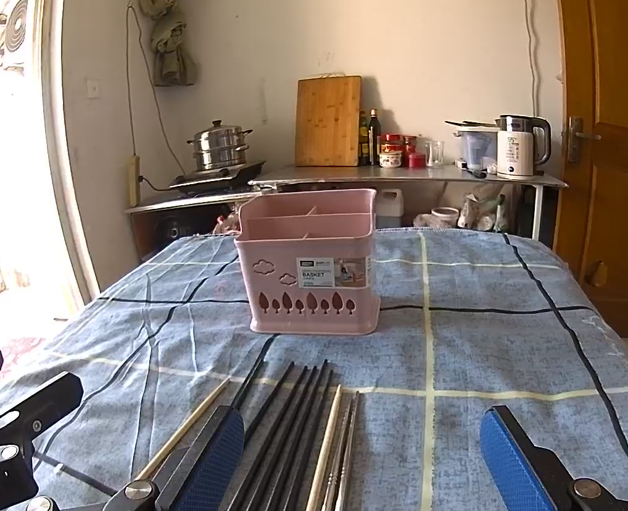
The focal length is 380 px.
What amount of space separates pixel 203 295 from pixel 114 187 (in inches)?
51.57

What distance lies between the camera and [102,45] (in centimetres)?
132.7

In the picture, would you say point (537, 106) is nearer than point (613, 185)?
No

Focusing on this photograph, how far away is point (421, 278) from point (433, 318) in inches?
4.55

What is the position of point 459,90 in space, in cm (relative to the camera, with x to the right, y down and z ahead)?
(63.8, -78.7, 155.4)

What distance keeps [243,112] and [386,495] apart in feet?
6.297

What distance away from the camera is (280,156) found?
1884 millimetres

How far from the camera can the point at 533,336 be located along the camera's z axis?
1.121 ft

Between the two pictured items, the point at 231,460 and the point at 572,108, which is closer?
the point at 231,460

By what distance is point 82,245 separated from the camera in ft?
4.656

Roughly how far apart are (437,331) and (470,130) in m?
1.274

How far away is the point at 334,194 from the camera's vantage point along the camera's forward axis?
1.491 feet

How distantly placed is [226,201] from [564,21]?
1528mm

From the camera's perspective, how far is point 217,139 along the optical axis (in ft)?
5.220

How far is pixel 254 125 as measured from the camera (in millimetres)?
1862

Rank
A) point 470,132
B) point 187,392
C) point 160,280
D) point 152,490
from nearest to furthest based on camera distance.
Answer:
point 152,490, point 187,392, point 160,280, point 470,132

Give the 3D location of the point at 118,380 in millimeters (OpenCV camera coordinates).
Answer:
(-218, 126, 360)

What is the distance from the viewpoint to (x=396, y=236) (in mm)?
690

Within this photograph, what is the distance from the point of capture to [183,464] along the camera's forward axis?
82 millimetres

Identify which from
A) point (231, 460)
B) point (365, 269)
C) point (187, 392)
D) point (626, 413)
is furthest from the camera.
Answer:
point (365, 269)

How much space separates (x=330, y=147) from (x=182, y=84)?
89.8cm

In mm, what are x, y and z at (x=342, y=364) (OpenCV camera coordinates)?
(26, 104, 353)

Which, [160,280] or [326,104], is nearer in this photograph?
[160,280]
